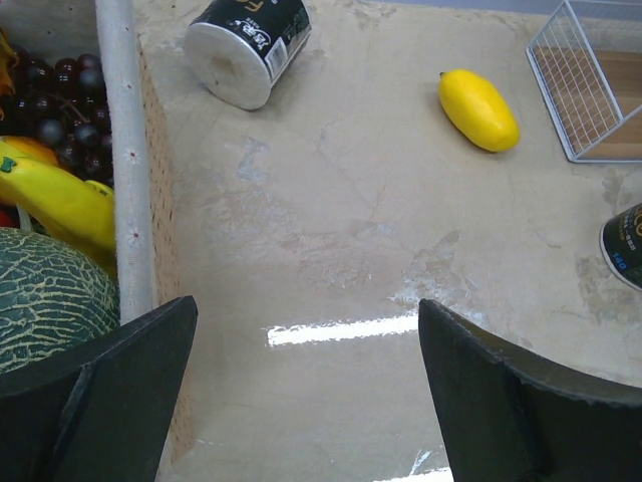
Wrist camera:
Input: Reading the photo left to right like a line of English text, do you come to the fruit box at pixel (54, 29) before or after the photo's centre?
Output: Before
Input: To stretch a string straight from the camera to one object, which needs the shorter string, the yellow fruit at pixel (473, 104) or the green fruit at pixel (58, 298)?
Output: The green fruit
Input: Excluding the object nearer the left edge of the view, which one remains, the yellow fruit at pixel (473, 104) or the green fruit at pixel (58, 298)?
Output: The yellow fruit
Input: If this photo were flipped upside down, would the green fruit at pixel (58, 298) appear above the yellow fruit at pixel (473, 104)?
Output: Yes
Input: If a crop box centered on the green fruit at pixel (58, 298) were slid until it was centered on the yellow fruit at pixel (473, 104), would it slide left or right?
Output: Right
